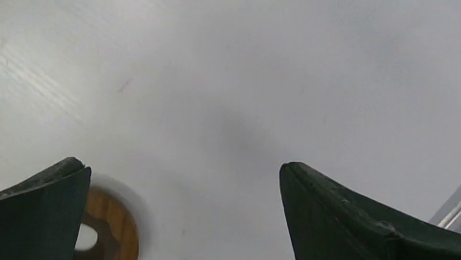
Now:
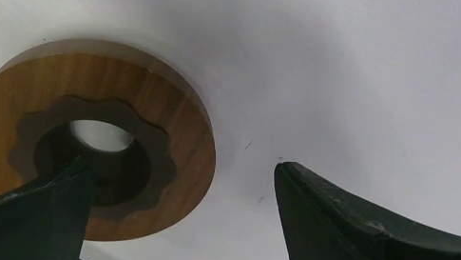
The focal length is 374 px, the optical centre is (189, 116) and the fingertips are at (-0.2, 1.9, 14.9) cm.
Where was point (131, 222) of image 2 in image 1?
out of view
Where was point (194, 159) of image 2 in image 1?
[124, 234]
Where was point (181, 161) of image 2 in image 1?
[118, 237]
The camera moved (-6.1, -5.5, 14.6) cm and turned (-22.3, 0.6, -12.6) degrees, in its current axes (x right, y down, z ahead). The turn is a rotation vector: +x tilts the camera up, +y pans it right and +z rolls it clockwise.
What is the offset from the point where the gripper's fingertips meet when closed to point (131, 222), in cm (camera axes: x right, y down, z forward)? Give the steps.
Same point in image 1: out of view, so can't triangulate
Estimated depth: about 17.5 cm
Right of the camera = (x - centre x) * depth / focal length = (131 - 189) * 17.5 / 374 = -2.7 cm
Down from the camera = (y - centre y) * depth / focal length = (222 - 116) * 17.5 / 374 = 5.0 cm
Offset = (right, down, depth) - fingertips = (-2.7, 5.0, 17.5) - (-0.2, 1.9, 14.9) = (-2.5, 3.1, 2.6) cm
Is that point where the fingertips would close? no
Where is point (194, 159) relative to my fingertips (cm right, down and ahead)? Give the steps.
Same point in image 1: (124, 234)
Lens distortion: small
Without the rotation = (124, 234) rotated by (22.3, -0.6, 12.6) degrees = (115, 69)
Parallax in y = 69 - 159 = -90 px
Pixels from centre = 69 - 116 = -47 px
Depth = (focal length * move down - pixels from centre * move ahead) / parallax = (374 * (-5.5) - (-47) * 14.6) / (-90) = (-2057 - (-686.2)) / (-90) = -1370.8 / (-90) = 15.2 cm
Right of the camera = (x - centre x) * depth / focal length = (194 - 189) * 15.2 / 374 = 0.2 cm
Down from the camera = (y - centre y) * depth / focal length = (159 - 116) * 15.2 / 374 = 1.7 cm
Offset = (right, down, depth) - fingertips = (0.2, 1.7, 15.2) - (-0.2, 1.9, 14.9) = (0.4, -0.2, 0.3) cm
Is that point where the fingertips would close? yes
